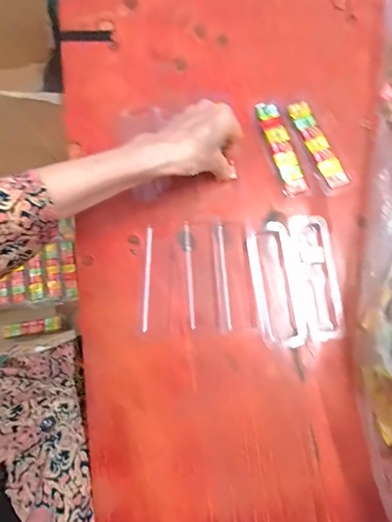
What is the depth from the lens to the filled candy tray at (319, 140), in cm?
38.6
